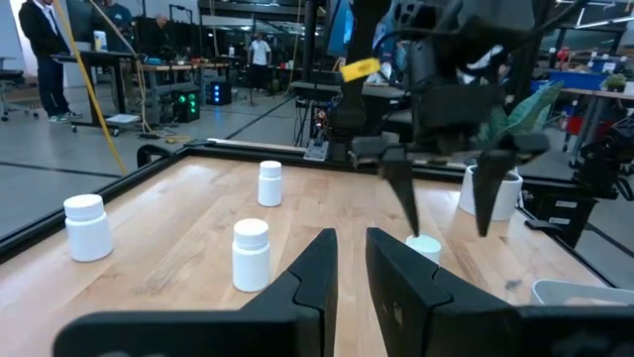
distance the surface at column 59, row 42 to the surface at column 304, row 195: 413.3cm
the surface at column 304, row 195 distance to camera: 60.3cm
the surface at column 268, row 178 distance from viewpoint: 53.5cm
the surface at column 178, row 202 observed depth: 53.7cm
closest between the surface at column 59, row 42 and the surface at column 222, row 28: the surface at column 59, row 42
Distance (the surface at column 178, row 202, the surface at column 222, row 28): 434.3cm
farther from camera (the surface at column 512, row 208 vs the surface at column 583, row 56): the surface at column 583, row 56
